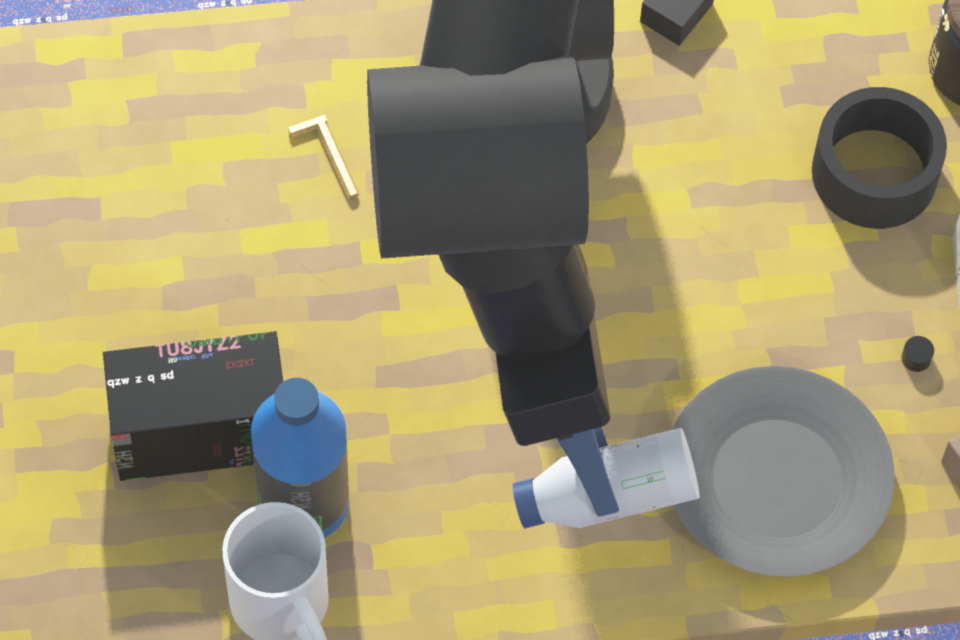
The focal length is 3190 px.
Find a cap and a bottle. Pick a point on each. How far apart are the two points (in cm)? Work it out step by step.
Cap: pixel (917, 353), depth ≈ 234.1 cm
Bottle: pixel (302, 453), depth ≈ 216.2 cm
Difference across the image ≈ 44.7 cm
Depth difference = 234.1 - 216.2 = 17.9 cm
Straight-line distance = √(difference across the image² + depth difference²) = √(44.7² + 17.9²) = 48.2 cm
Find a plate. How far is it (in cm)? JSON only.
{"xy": [784, 471], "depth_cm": 230.8}
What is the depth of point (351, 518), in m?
2.289
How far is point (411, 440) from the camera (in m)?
2.318
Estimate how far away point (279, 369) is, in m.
2.251
